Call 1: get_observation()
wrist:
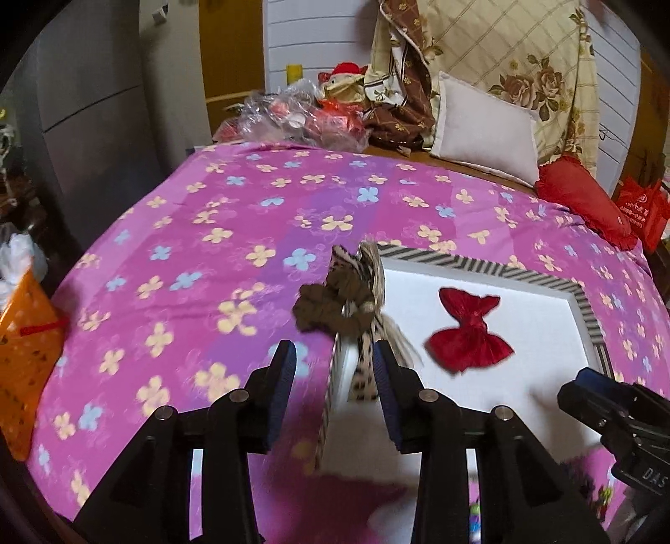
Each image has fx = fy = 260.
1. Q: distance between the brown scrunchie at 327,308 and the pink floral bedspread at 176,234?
30.5 centimetres
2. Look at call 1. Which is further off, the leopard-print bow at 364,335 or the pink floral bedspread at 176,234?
the pink floral bedspread
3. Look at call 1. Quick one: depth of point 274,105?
68.3 centimetres
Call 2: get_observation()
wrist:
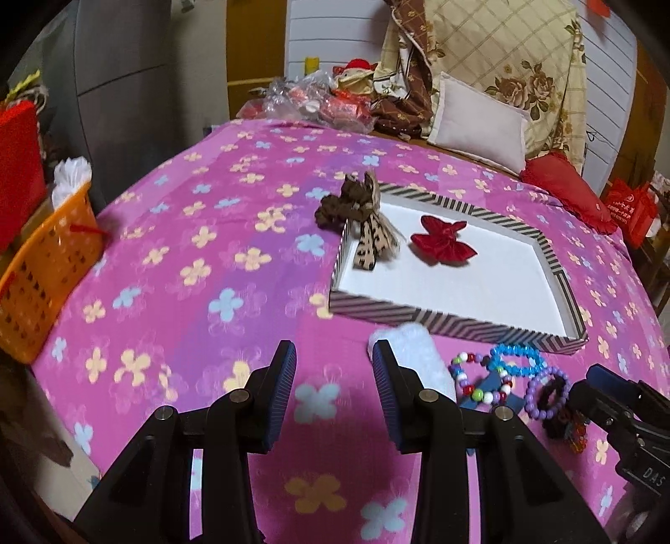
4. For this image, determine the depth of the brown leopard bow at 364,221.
29.4 centimetres
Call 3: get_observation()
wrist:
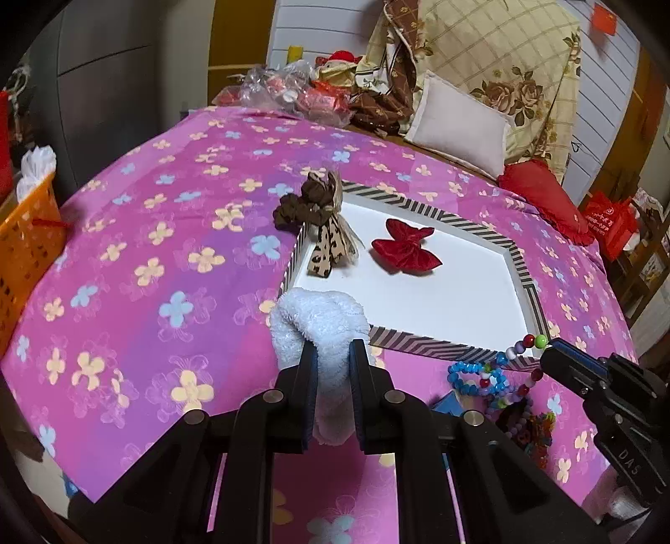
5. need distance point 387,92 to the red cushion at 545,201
66.6 centimetres
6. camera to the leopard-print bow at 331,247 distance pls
26.9 centimetres
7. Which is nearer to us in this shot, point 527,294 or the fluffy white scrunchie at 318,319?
the fluffy white scrunchie at 318,319
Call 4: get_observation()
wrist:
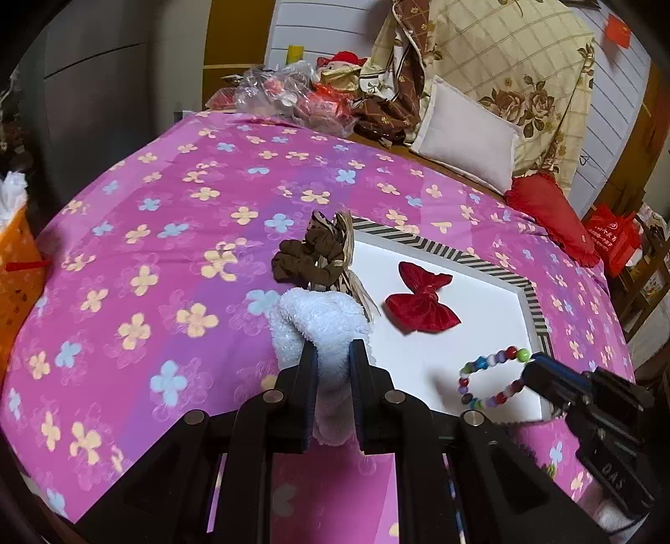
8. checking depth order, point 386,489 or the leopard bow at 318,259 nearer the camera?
point 386,489
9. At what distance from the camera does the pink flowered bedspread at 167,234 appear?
28.7 centimetres
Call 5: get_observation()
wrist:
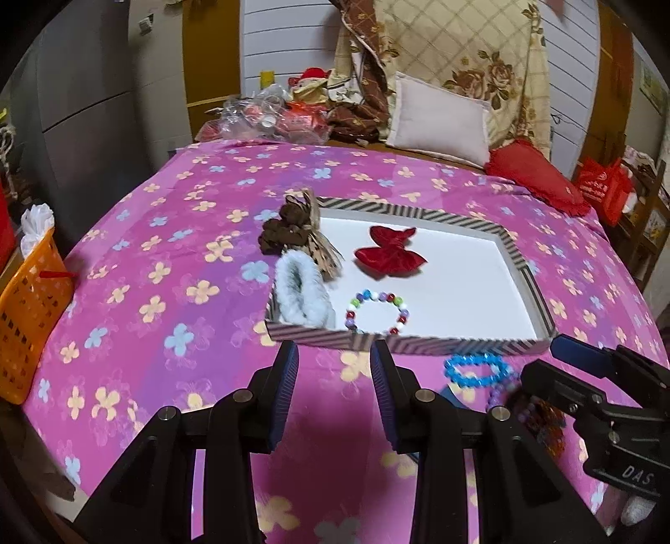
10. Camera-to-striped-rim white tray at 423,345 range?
22.5 centimetres
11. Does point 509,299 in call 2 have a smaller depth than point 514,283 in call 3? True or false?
true
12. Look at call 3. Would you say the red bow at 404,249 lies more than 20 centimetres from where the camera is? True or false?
true
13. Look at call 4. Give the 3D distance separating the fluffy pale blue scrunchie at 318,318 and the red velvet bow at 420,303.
19.1 centimetres
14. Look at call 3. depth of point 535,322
27.5 centimetres
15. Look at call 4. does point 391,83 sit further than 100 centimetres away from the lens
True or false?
false
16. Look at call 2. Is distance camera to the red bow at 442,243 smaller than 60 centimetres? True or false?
true
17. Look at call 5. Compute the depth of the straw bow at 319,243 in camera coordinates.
29.2 centimetres
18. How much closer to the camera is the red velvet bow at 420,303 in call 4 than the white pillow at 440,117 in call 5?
49.2 centimetres
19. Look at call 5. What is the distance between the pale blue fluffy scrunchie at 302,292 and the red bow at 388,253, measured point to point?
13.5 centimetres
